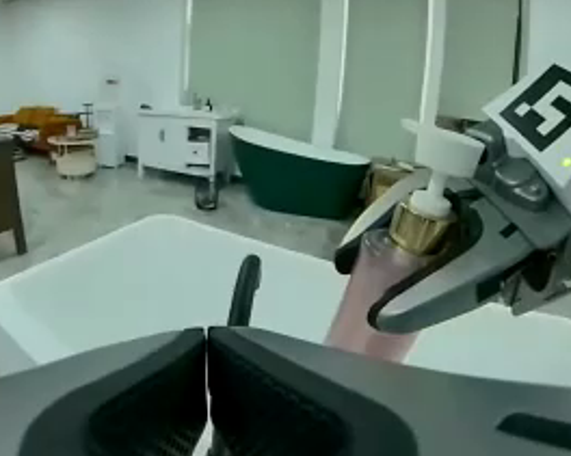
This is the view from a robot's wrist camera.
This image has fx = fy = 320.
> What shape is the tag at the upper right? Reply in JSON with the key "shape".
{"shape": "square"}
> Determine whether pixel (x=165, y=143) is positioned at a distance of less than 2 m from the camera. Return JSON.
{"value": false}
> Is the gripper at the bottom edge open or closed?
The gripper at the bottom edge is closed, with its two fingers touching.
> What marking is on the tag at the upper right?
It has a black and white blocky pattern, like a fiducial marker.
> distance from pixel (x=50, y=180) to the tub near (x=107, y=275), in m? Return JSON.
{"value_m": 2.84}
> Compute the depth of the tub near (x=107, y=275) in camera coordinates. Give it in m. Return JSON.
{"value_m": 0.93}
